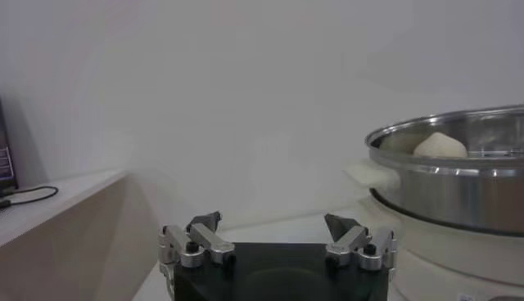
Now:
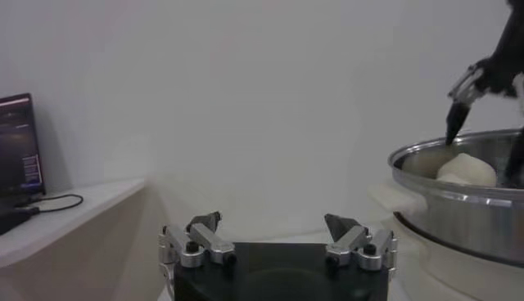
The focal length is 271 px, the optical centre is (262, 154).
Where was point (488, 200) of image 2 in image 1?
[457, 171]
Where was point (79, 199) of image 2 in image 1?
[54, 190]
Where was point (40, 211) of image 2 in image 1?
[11, 204]
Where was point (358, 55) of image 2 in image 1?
[337, 39]
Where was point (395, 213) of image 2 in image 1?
[371, 190]
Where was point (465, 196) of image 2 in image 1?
[437, 169]
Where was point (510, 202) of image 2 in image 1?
[477, 171]
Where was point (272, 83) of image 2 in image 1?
[251, 68]
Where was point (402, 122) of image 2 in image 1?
[381, 106]
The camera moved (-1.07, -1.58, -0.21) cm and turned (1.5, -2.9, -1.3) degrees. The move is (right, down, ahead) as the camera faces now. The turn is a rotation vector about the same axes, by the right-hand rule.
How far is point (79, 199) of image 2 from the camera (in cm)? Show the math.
Match in image 1: (54, 190)
Lens distortion: small
Corrected for the turn = (54, 190) rotated by (-1.5, 2.9, 1.3) degrees = (74, 191)
Parallax in y = 191 − 199 = -8 px, too small to triangulate
Depth ≈ 58.1 cm
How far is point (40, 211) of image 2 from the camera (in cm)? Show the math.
Match in image 1: (11, 204)
Lens distortion: small
Corrected for the turn = (11, 204) rotated by (-1.5, 2.9, 1.3) degrees = (33, 204)
Parallax in x = 33 − 40 = -7 px, too small to triangulate
Depth ≈ 53.3 cm
